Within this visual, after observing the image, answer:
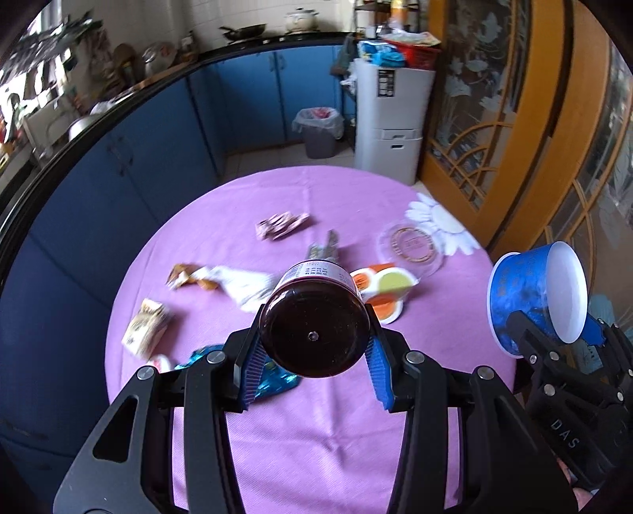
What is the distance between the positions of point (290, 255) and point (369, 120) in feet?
3.24

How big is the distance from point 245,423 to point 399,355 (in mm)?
197

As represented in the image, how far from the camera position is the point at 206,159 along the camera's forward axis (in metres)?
1.24

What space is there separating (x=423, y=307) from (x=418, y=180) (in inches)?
52.33

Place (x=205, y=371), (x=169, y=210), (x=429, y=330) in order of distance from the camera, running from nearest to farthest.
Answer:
1. (x=205, y=371)
2. (x=429, y=330)
3. (x=169, y=210)

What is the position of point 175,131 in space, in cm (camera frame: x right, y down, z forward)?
(-62.3, -54.8, 84.6)

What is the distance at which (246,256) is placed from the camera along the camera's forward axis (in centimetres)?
31.4

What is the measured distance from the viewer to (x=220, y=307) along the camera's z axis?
27.2 centimetres

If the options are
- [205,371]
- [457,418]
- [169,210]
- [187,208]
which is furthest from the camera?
[169,210]

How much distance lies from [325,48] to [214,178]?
3.640 feet

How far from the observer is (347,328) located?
9.4 centimetres

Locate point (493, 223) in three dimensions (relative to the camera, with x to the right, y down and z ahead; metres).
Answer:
(0.715, -0.130, 0.794)

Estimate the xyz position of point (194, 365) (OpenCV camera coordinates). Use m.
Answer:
(-0.042, 0.038, 0.071)

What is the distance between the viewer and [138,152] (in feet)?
1.94

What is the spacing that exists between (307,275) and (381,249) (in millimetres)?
219

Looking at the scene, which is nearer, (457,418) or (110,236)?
(457,418)

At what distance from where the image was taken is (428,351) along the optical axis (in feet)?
0.73

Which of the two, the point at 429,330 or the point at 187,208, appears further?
the point at 187,208

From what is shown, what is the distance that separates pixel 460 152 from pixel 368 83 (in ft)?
1.71

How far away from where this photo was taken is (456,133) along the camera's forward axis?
2.951 feet

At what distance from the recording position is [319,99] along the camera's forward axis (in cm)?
141.8

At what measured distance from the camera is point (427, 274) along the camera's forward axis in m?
0.28

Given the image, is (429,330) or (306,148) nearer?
(429,330)
